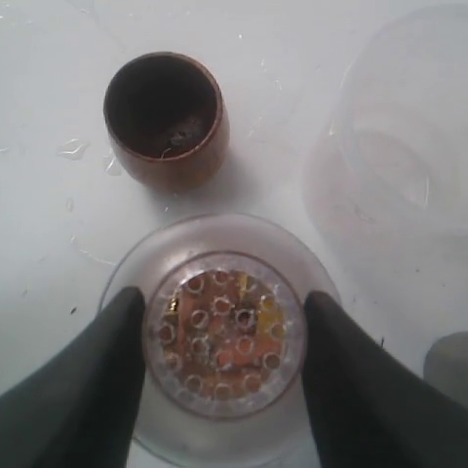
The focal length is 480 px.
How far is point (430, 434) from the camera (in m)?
0.065
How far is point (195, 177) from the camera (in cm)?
26.5
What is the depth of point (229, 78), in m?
0.314
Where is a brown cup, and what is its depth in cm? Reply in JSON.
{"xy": [146, 102], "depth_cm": 25.6}
